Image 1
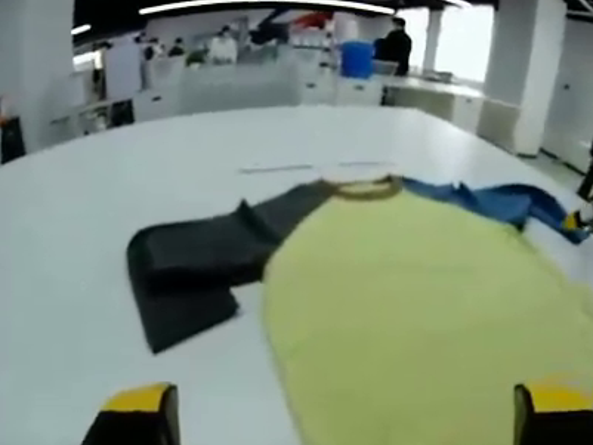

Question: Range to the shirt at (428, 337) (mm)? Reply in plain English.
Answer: Depth: 226 millimeters.

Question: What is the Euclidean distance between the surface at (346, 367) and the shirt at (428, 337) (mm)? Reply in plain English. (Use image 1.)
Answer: Straight line: 74 millimeters.

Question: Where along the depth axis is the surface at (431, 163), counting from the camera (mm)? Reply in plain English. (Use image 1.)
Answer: Estimated at 598 millimeters.

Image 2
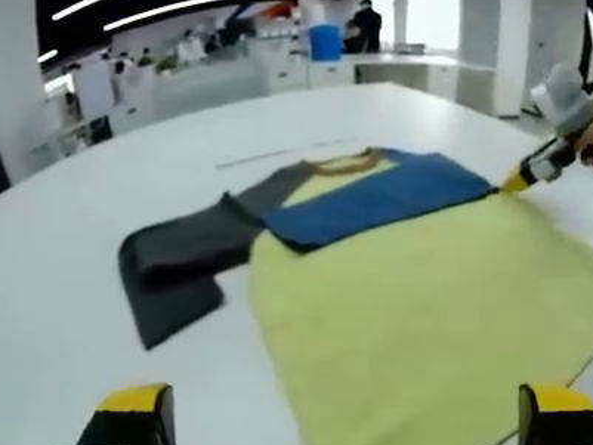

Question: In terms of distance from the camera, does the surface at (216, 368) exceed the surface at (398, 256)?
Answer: No

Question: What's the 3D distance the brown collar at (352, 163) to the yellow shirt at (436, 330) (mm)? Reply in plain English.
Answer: Close to 310 millimeters.

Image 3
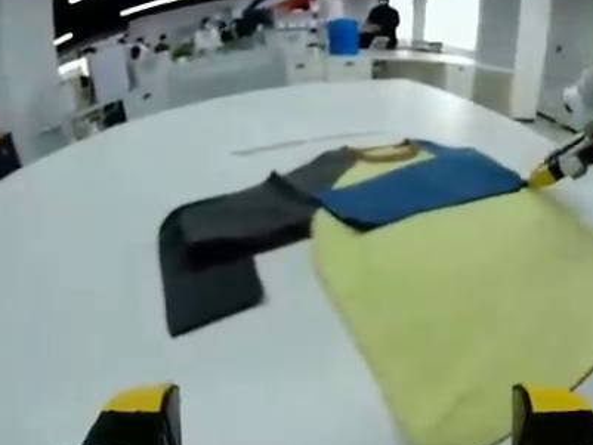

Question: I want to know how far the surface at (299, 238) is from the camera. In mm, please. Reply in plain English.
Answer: Somewhere near 324 millimeters.

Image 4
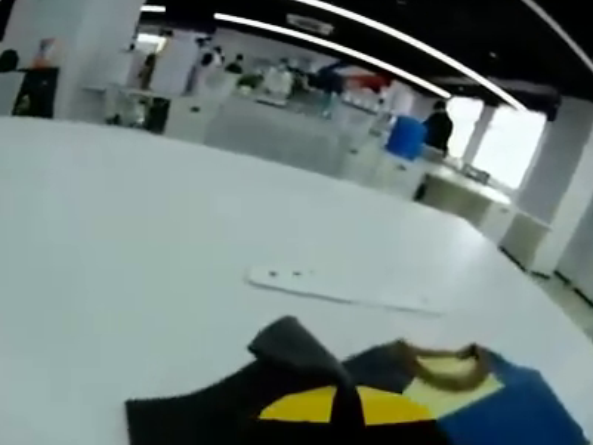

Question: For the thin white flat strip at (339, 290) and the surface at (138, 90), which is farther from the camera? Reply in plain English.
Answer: The surface at (138, 90).

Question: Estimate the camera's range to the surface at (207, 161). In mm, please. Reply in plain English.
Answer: 752 millimeters or so.

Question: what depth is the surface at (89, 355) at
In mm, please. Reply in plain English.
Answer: Looks like 208 millimeters.

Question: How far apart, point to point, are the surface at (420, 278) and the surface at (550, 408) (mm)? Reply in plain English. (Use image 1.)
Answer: 235 millimeters or so.

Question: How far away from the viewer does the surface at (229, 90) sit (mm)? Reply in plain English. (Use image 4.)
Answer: Somewhere near 2127 millimeters.

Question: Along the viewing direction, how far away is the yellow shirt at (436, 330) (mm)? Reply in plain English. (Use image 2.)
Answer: 215 millimeters.

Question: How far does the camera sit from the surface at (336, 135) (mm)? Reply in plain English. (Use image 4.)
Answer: That's 1052 millimeters.

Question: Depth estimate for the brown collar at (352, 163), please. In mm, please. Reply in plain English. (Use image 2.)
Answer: The camera is 470 millimeters from the brown collar at (352, 163).

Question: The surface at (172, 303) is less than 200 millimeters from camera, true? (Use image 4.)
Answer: No

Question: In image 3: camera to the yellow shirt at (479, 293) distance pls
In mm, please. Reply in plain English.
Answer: 233 millimeters from the camera.

